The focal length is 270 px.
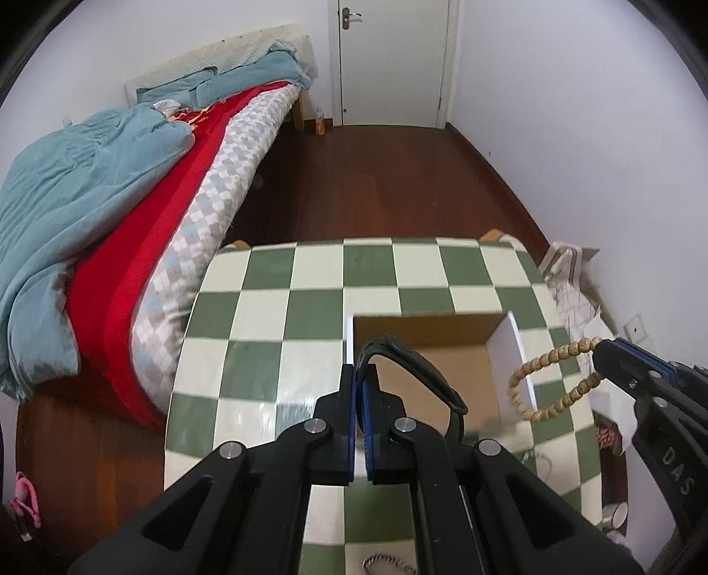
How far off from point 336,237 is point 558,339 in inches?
36.09

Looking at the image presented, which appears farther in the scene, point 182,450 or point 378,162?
point 378,162

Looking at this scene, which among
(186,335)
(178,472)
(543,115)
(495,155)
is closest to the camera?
(178,472)

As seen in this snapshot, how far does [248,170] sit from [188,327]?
514 millimetres

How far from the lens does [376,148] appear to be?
5.313 ft

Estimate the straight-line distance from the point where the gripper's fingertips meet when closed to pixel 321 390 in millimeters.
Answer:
184

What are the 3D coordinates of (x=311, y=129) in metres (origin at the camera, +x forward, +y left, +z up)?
(1.868, 0.364, 1.384)

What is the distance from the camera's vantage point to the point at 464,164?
5.069 ft

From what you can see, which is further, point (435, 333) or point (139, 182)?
point (139, 182)

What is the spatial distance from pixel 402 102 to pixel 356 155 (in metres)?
0.786

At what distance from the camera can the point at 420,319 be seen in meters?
0.292

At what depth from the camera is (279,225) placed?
1144mm

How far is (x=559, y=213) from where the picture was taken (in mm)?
887

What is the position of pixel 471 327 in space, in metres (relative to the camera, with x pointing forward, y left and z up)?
(0.299, -0.135, -0.032)

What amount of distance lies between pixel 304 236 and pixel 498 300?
887mm

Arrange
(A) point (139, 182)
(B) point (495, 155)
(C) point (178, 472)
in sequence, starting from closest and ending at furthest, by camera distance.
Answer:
(C) point (178, 472) → (A) point (139, 182) → (B) point (495, 155)

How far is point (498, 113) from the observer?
115.5 centimetres

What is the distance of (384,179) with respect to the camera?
137.2cm

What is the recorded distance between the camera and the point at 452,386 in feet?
0.965

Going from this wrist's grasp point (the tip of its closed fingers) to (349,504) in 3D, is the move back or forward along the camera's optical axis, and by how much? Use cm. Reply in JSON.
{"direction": "forward", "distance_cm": 9.1}

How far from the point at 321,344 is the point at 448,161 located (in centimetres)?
168.9

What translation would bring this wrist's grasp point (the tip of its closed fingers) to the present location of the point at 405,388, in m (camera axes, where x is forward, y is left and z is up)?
(0.166, -0.057, -0.066)

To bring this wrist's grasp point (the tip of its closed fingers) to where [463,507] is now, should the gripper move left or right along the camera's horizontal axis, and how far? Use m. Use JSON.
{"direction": "right", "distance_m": 0.023}

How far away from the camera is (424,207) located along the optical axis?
4.031ft

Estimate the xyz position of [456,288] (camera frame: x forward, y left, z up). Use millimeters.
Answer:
(379, -147, 17)

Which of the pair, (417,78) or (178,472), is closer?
(178,472)

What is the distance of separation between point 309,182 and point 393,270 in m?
1.168
